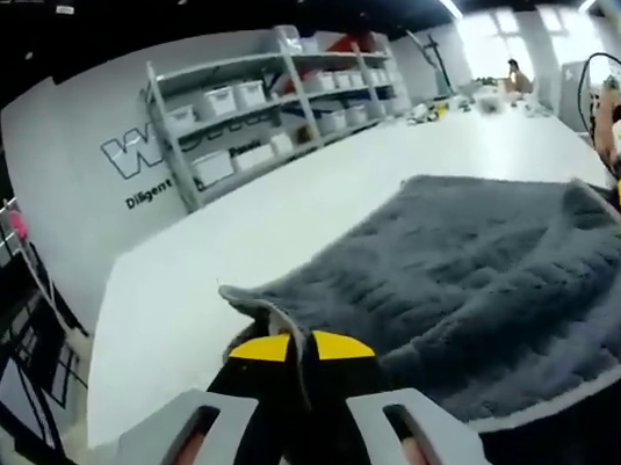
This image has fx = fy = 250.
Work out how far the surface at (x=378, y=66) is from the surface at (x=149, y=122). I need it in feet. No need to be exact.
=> 14 ft
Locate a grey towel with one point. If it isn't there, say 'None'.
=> (x=478, y=283)
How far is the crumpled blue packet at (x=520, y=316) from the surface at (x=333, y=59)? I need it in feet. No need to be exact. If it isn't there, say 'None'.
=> None
